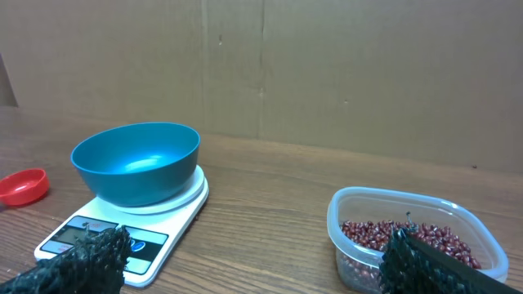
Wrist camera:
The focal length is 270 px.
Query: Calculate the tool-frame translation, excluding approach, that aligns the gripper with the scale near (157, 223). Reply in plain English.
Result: To line the gripper up with the scale near (157, 223) in its own frame, it should move 0.132 metres left and 0.161 metres down.
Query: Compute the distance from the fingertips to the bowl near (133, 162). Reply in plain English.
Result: The bowl near (133, 162) is located 0.397 metres from the end effector's fingertips.
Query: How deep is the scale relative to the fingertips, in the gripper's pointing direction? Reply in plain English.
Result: The fingertips would draw level with the scale after a forward move of 0.195 metres.
